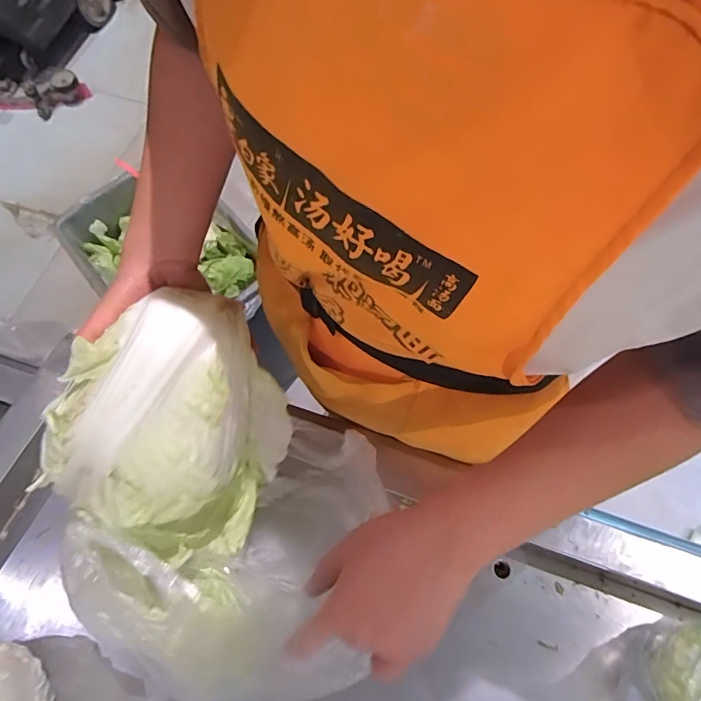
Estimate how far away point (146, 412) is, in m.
0.343
